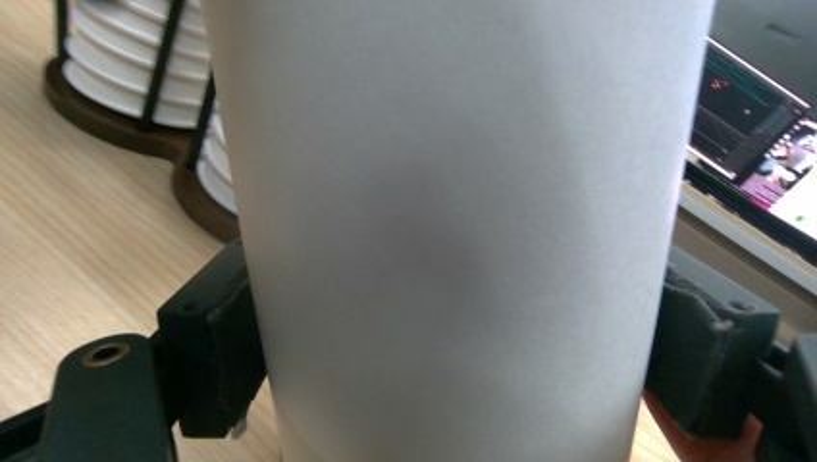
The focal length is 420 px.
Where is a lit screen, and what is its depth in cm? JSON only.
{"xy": [762, 124], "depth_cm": 157.6}
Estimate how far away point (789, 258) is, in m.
1.30
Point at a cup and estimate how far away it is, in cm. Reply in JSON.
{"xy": [451, 231], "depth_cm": 4.8}
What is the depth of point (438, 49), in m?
0.04
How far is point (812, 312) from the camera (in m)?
1.34
